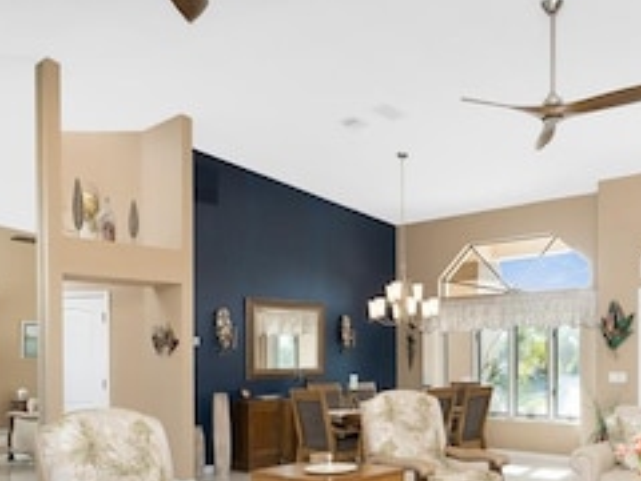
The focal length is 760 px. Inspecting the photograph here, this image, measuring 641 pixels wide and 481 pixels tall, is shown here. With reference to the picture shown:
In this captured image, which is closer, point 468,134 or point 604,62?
point 604,62

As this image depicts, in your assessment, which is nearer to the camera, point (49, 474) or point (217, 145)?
point (49, 474)

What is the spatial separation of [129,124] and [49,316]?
87.3 inches

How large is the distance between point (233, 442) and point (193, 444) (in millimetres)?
952

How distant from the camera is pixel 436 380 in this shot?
9.76 metres

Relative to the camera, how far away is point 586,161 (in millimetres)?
7409

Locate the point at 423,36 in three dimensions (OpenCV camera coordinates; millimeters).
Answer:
(713, -1310, 5284)

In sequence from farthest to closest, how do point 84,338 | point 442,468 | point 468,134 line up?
point 84,338 → point 468,134 → point 442,468

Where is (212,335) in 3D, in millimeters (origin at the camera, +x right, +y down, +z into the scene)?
(-1134, 1068, 8384)

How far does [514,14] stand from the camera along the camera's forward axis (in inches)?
190

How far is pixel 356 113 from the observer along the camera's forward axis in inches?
271

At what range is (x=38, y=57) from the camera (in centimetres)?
603

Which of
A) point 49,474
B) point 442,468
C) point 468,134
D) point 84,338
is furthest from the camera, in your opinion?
point 84,338

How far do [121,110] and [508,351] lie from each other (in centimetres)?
508

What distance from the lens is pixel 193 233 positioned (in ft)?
26.2

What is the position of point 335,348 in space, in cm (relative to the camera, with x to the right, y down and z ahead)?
(21, 140, 956)

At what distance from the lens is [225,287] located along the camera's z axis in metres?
8.57

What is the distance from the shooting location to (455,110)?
21.6ft

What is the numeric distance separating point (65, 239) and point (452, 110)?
10.9 feet

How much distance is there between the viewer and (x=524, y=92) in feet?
19.5

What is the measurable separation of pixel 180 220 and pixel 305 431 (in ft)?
7.60

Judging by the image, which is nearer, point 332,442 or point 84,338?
point 332,442

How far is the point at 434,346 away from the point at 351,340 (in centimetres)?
111
